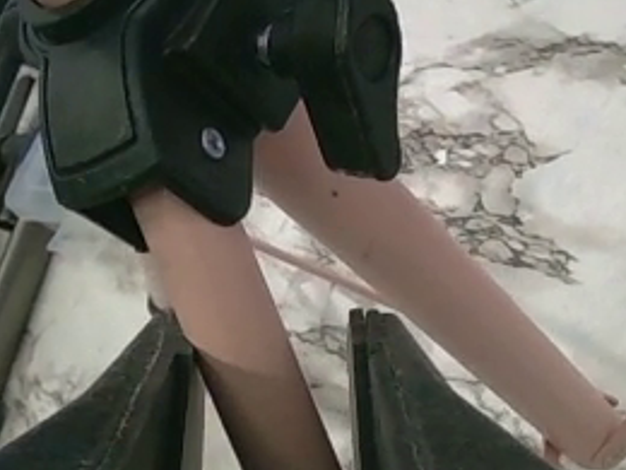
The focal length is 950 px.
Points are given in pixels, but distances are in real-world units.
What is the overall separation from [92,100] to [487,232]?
0.877ft

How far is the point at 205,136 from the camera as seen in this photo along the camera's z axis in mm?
132

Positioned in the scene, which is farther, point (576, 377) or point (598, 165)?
point (598, 165)

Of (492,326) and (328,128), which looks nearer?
(328,128)

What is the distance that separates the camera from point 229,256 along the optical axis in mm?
131

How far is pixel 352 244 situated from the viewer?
0.169m

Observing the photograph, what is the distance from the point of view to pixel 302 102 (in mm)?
150

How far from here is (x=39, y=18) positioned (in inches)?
5.21

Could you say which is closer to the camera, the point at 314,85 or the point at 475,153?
the point at 314,85

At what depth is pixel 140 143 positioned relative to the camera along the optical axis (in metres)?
0.125

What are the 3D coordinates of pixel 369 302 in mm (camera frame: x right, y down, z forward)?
(24, 28, 395)

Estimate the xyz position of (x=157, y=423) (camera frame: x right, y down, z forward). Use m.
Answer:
(-0.016, 0.019, 0.098)

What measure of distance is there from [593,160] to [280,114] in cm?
25.2

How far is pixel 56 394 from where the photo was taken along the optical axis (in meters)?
0.481

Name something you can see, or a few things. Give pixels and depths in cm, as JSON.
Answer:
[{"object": "dark grey rod", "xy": [1, 329], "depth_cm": 51.0}, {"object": "black hub", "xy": [210, 39], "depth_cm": 12.9}]

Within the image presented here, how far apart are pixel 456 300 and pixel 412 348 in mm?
67

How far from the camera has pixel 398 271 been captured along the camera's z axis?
0.581 ft

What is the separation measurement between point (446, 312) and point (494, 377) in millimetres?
29
